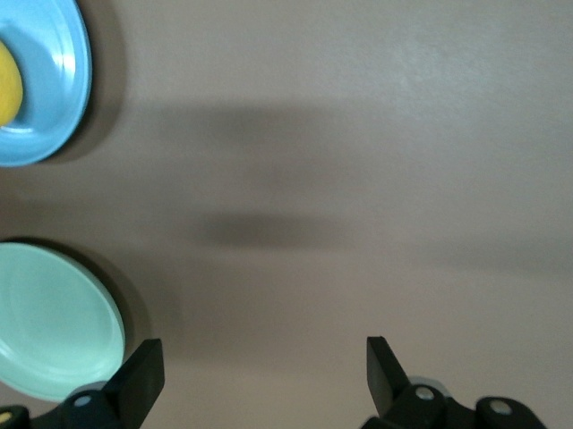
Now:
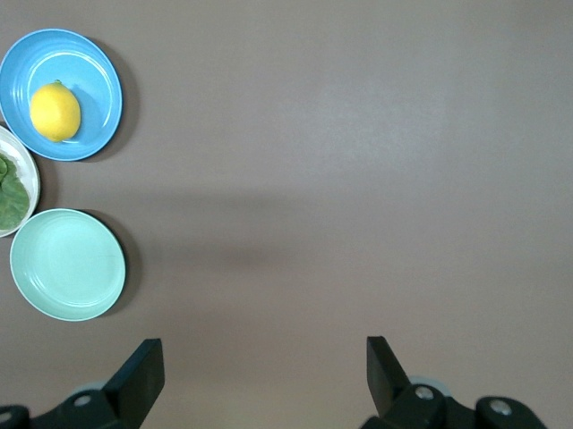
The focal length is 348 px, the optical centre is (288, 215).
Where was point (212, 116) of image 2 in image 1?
[261, 81]
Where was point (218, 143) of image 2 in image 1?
[273, 133]
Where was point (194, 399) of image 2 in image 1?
out of view
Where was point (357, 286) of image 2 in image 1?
[505, 380]
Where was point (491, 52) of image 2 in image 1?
out of view
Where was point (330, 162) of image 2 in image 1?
[490, 173]
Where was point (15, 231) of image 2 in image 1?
out of view
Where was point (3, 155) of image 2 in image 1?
out of view
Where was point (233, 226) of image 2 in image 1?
[296, 277]
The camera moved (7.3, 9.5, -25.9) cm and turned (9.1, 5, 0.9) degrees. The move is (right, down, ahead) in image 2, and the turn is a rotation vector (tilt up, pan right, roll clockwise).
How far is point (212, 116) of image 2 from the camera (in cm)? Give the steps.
In image 1: (261, 81)
Lens distortion: small
Corrected for the turn = (261, 81) rotated by (-9.1, -5, -0.9) degrees = (230, 141)
Parallax in y = 141 − 116 = 25 px
Pixels from centre = 141 − 215 = -74 px
Depth = (focal length × move down − pixels from centre × move ahead) ÷ parallax = (348 × 9.5 − (-74) × (-25.9)) ÷ 25 = (3306 − 1916.6) ÷ 25 = 1389.4 ÷ 25 = 55.6 cm
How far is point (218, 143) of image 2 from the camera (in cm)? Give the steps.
In image 1: (273, 133)
Lens distortion: small
Corrected for the turn = (273, 133) rotated by (-9.1, -5, -0.9) degrees = (242, 190)
Parallax in y = 190 − 143 = 47 px
Pixels from centre = 190 − 215 = -25 px
Depth = (focal length × move down − pixels from centre × move ahead) ÷ parallax = (348 × 9.5 − (-25) × (-25.9)) ÷ 47 = (3306 − 647.5) ÷ 47 = 2658.5 ÷ 47 = 56.6 cm
